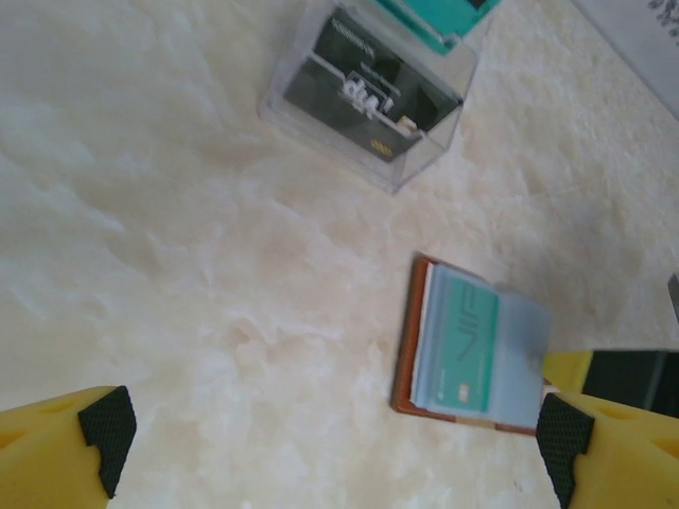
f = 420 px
Once the image is turned upside down by a half-turn rotation, is the black VIP credit card near column 359, row 82 on the right or left of the teal card near column 463, row 373?
=> right
Pick the item nearer the photo's left edge: the teal card near column 463, row 373 or the black VIP credit card near column 359, row 82?
=> the black VIP credit card
